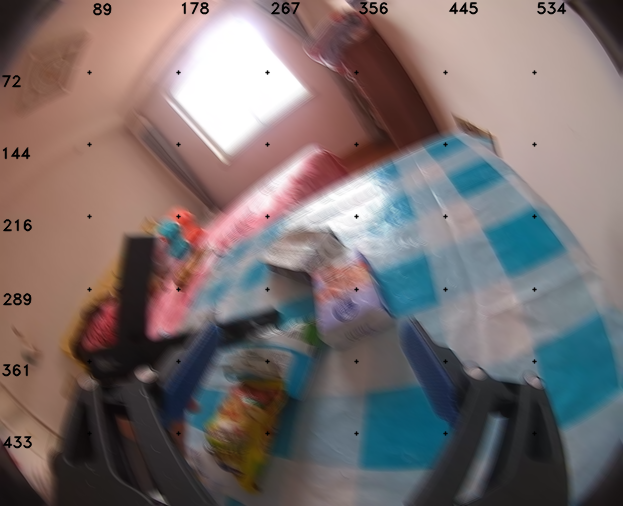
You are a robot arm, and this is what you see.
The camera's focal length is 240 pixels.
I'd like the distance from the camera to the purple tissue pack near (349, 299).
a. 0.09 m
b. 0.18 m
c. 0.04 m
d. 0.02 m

b. 0.18 m

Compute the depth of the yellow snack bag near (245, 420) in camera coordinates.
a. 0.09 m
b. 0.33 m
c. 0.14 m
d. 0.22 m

c. 0.14 m

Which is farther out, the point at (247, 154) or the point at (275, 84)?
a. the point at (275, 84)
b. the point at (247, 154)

b. the point at (247, 154)

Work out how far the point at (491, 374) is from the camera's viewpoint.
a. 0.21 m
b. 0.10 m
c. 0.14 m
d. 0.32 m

b. 0.10 m

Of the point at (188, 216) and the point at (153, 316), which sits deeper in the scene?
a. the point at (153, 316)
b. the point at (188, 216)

b. the point at (188, 216)

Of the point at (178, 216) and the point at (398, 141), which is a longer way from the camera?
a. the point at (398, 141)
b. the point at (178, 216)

b. the point at (178, 216)

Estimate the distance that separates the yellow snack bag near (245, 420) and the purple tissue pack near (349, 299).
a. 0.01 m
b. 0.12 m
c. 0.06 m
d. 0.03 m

b. 0.12 m

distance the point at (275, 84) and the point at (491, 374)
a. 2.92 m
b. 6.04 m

a. 2.92 m

